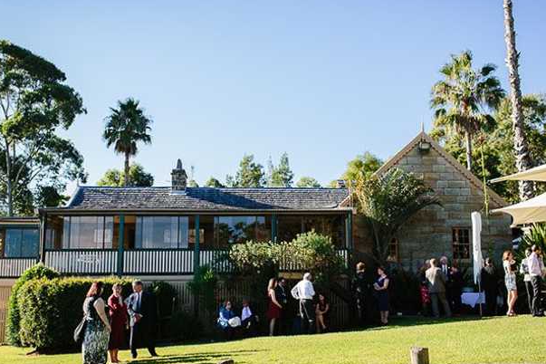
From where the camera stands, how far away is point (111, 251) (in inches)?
885

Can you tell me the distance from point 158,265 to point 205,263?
1721 mm

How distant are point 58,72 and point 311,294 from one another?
27.9 meters

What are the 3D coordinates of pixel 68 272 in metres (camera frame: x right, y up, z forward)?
(-7.05, -3.11, 22.42)

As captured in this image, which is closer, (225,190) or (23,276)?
(23,276)

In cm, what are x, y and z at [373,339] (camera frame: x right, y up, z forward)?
(206, -322, 1334)

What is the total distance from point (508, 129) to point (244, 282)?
24886 millimetres

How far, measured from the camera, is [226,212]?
76.6ft

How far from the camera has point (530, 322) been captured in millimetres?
13918

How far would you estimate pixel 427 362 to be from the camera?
5.68 metres

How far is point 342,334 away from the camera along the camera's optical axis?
49.9ft

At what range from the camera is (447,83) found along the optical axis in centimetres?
3068

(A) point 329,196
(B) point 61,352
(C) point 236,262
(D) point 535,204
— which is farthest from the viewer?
(A) point 329,196

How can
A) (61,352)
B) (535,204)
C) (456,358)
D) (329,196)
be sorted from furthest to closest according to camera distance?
(329,196), (61,352), (535,204), (456,358)

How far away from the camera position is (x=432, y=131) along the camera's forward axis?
42.7 m

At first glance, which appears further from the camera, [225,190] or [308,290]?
[225,190]

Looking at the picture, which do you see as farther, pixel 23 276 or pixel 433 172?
pixel 433 172

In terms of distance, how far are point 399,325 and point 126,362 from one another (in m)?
7.09

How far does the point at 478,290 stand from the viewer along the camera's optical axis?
18.7 meters

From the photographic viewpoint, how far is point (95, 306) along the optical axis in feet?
38.4

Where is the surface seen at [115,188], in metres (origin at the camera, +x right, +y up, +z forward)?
(-6.35, -0.27, 26.26)

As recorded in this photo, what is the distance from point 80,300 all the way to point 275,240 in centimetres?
714

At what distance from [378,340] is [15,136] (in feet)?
99.9
